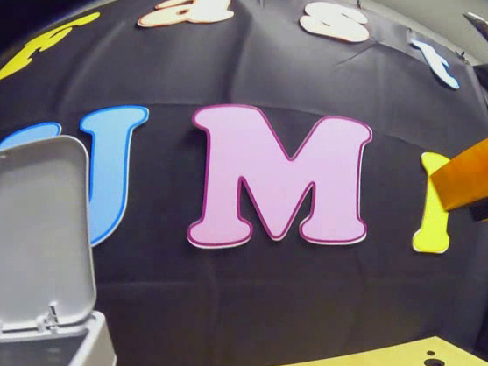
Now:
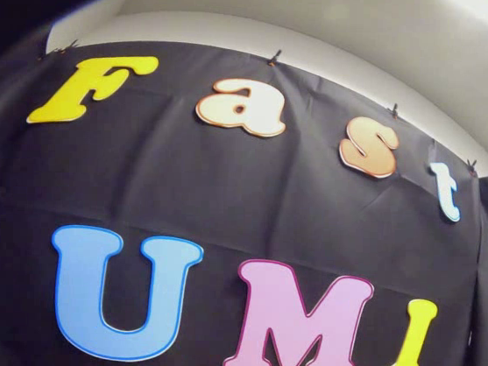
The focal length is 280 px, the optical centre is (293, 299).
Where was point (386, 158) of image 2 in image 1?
[357, 29]
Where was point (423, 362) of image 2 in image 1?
[453, 233]
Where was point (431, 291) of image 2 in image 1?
[445, 147]
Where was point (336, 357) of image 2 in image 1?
[340, 213]
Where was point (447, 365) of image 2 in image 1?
[481, 243]
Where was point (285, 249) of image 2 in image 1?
[249, 95]
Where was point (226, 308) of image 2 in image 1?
[183, 164]
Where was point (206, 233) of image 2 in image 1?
[152, 97]
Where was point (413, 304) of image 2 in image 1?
[426, 157]
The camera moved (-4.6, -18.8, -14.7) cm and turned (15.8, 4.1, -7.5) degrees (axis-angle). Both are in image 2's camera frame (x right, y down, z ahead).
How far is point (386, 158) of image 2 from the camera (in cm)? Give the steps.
In image 1: (357, 29)
Lens distortion: too large to triangulate
Depth: about 70.9 cm
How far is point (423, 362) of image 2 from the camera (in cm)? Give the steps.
In image 1: (453, 233)
Lens distortion: too large to triangulate
Depth: about 84.9 cm
